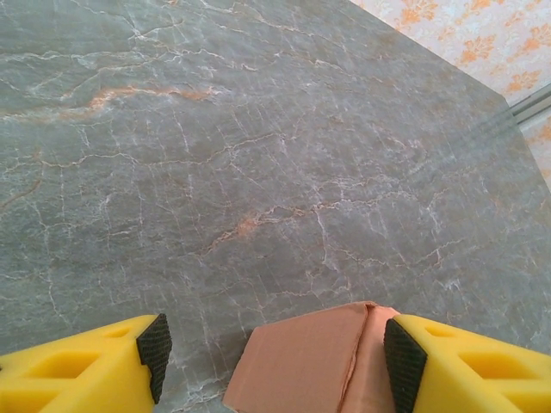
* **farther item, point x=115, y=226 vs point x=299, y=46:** Point x=299, y=46
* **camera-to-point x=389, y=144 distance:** 34 centimetres
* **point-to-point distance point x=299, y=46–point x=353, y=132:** 10 centimetres
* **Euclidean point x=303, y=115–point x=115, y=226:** 18 centimetres
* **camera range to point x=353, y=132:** 32 centimetres
